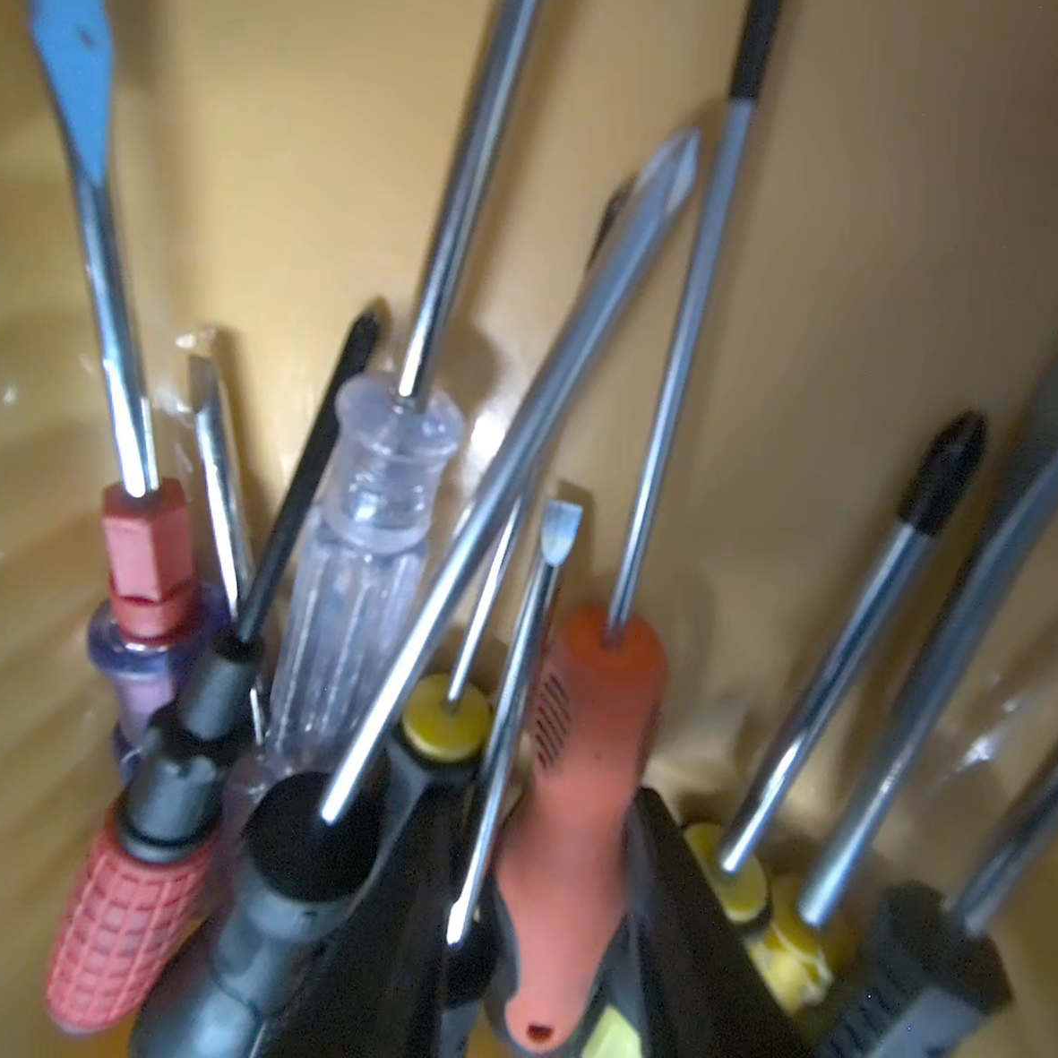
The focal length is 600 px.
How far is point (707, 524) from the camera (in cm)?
7.9
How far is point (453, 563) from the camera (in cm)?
7.8
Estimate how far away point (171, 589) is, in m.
0.090
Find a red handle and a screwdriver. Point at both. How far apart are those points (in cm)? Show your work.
Red handle: at (129, 910), depth ~ 9.0 cm
Screwdriver: at (924, 988), depth ~ 8.1 cm
Difference in the image plane ~ 11.3 cm
Depth difference = 9.0 - 8.1 = 0.9 cm
Distance = sqrt(difference in the image plane**2 + depth difference**2) = sqrt(11.3**2 + 0.9**2) = 11.3 cm
